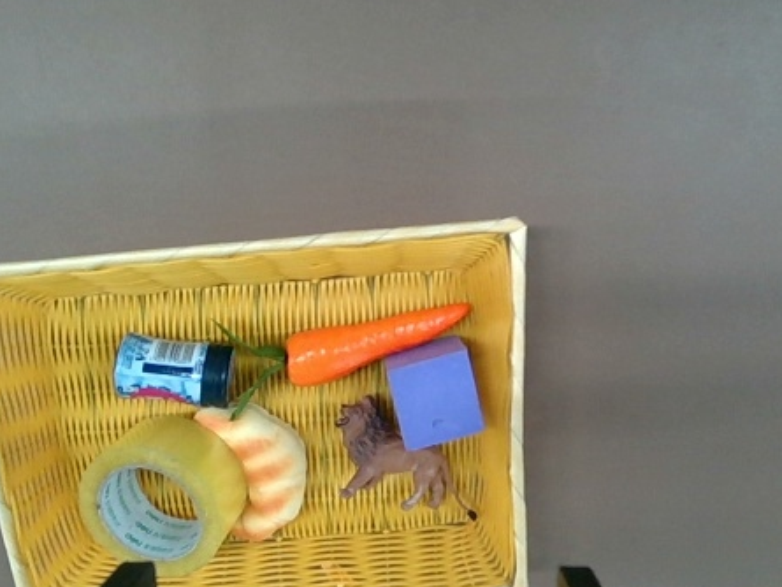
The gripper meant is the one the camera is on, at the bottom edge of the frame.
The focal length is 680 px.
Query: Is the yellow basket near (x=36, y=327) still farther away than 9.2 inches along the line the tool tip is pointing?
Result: Yes
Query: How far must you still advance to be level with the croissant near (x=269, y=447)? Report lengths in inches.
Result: 13.6 inches
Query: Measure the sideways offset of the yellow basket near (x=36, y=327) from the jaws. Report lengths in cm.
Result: Left 26.4 centimeters
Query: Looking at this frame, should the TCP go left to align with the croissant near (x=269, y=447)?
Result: Yes
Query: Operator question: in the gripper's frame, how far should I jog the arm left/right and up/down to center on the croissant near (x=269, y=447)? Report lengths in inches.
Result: Left 3.6 inches and down 2.6 inches
